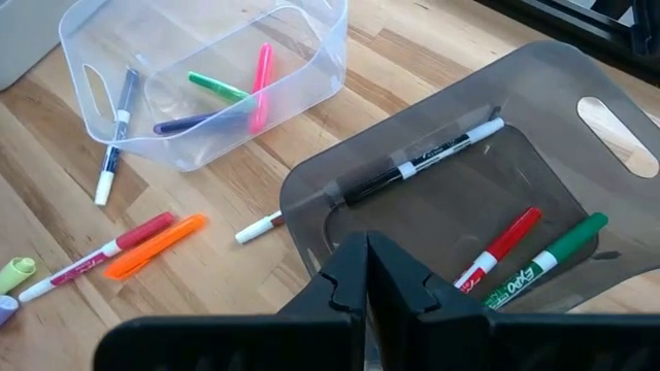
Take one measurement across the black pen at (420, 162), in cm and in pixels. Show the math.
True span ≈ 13.7 cm
Opposite edges: (344, 200), (503, 122)
Span in pixels = √((503 − 344)² + (200 − 122)²) = 177 px
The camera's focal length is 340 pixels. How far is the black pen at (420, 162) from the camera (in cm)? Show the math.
Depth = focal length × true span ÷ span in pixels = 340 × 13.7 ÷ 177 = 26.3 cm
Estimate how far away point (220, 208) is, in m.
0.277
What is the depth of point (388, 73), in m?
0.296
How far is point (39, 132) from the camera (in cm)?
32.7
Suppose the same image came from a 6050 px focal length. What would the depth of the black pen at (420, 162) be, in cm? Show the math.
Depth = focal length × true span ÷ span in pixels = 6050 × 13.7 ÷ 177 = 468.3 cm
